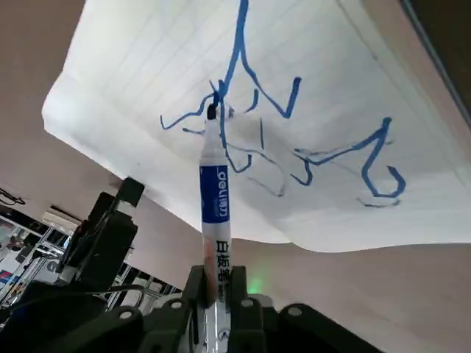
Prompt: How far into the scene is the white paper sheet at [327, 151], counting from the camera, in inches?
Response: 5.4

